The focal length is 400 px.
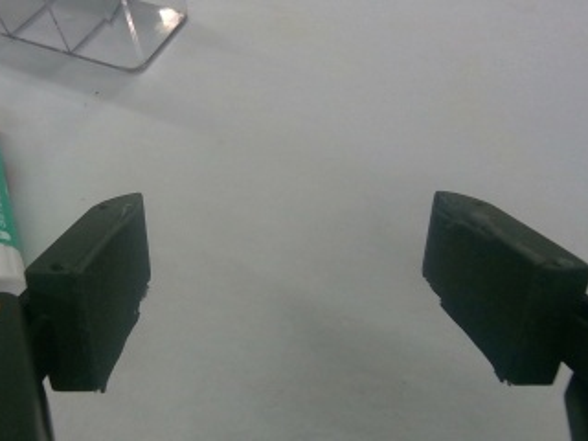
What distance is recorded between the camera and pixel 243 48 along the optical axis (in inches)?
8.53

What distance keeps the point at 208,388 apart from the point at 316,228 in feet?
0.235

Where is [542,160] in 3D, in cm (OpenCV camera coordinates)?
(11.0, -2.7, 18.7)

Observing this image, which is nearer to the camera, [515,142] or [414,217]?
[414,217]

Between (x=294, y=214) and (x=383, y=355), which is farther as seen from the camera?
(x=294, y=214)

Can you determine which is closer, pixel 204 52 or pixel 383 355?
pixel 383 355

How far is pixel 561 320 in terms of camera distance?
3.01 inches

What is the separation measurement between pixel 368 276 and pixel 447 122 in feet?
0.305

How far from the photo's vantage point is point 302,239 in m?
0.158

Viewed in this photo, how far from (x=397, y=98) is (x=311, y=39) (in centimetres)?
6.2

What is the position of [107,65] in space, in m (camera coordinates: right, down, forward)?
(-0.100, -0.083, 0.204)

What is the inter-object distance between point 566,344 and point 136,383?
116 mm

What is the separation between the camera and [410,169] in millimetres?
180

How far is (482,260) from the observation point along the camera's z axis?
8.5 cm

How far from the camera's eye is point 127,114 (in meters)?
0.187

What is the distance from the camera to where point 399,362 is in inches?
5.36

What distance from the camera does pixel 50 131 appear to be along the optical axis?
0.178m
